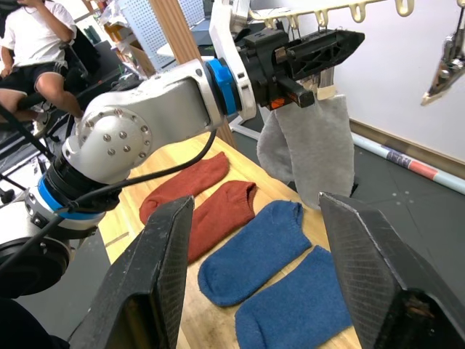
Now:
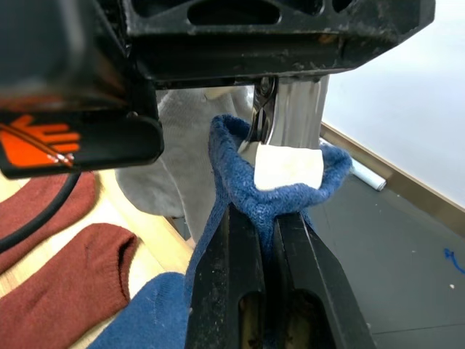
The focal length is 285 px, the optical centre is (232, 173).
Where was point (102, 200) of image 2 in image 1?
[232, 170]
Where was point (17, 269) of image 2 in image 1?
hidden
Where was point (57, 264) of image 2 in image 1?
[210, 201]
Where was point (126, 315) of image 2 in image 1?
[254, 221]
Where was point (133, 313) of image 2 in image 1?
[258, 219]
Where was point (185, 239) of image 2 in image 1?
[286, 185]
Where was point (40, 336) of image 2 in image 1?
[207, 233]
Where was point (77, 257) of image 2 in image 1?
[222, 197]
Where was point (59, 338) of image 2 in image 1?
[218, 233]
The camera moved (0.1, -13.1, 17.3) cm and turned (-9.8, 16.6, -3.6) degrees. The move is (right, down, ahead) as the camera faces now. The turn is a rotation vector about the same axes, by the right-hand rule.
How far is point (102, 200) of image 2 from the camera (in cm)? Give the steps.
Same point in image 1: (232, 170)
Lens distortion: small
With the camera's turn undone = (232, 170) rotated by (9.8, -16.6, 3.6) degrees = (148, 116)
Shift in y = 116 - 200 = -84 px
Pixels from centre = 116 - 173 = -57 px
Depth = (focal length * move down - pixels from centre * move ahead) / shift = (285 * (-13.1) - (-57) * 17.3) / (-84) = (-3733.5 - (-986.1)) / (-84) = -2747.4 / (-84) = 32.7 cm
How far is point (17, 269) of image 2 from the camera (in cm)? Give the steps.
Same point in image 1: hidden, so can't triangulate
Estimated depth ≈ 28.1 cm
